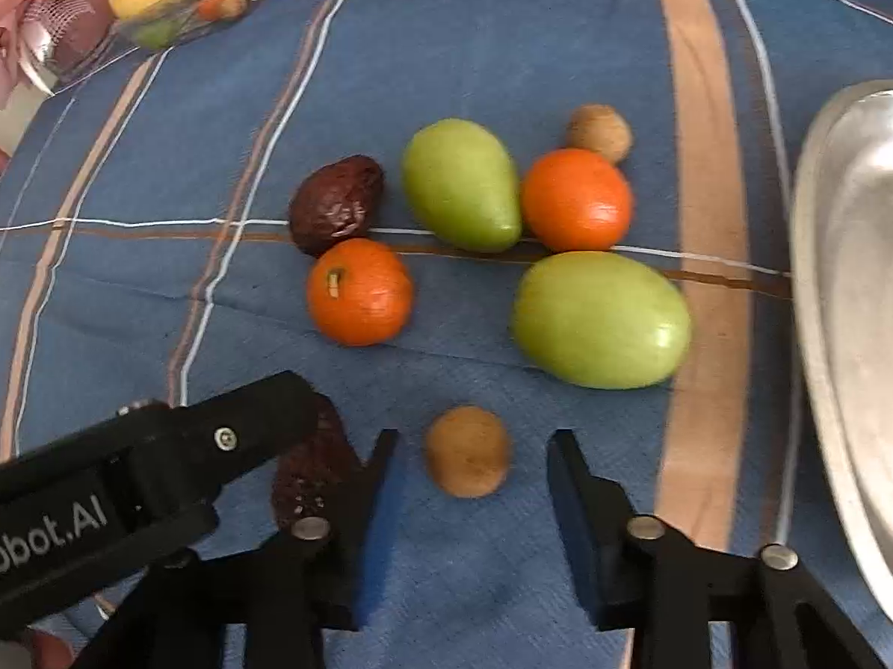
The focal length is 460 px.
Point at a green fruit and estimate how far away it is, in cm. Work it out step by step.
Location: (595, 319)
Edge pixels: (591, 387), (613, 253)
Apparent size = √((613 - 591)² + (387 - 253)²) = 136 px
Actual size ≈ 3.7 cm
Depth = focal length · actual size / apparent size = 460 · 3.7 / 136 = 12.5 cm
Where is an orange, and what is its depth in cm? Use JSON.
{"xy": [575, 197], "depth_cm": 13.2}
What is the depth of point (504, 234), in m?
0.142
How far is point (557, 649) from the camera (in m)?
0.116
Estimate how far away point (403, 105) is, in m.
0.191
